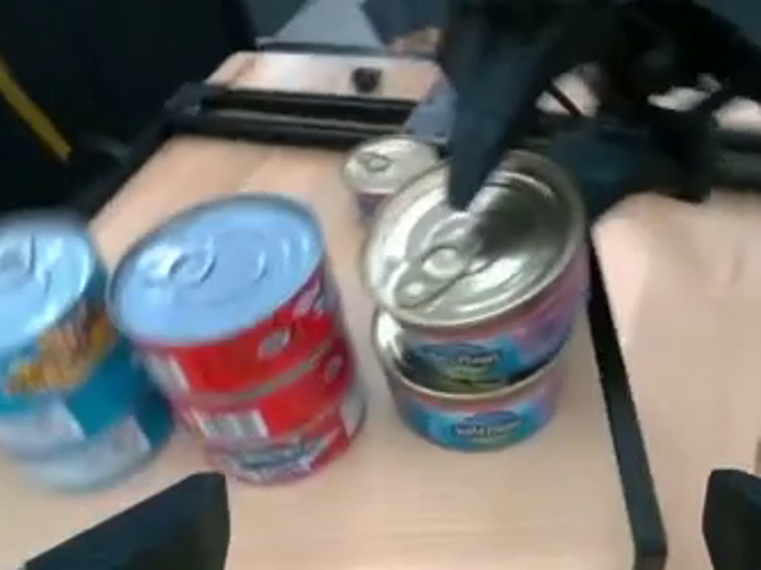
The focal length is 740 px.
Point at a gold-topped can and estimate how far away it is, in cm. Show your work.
Pixel: (477, 274)
Opposite edges: (372, 291), (586, 253)
Size in pixels = sqrt((586 - 372)**2 + (291 - 253)**2) = 217 px
Physical size ~ 8.2 cm
Depth = focal length * physical size / size in pixels = 740 * 8.2 / 217 = 28.0 cm
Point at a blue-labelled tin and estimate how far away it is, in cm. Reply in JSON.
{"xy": [10, 338], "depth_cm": 28.0}
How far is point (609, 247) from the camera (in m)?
0.62
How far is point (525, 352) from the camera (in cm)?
29.0
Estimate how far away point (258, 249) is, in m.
0.29
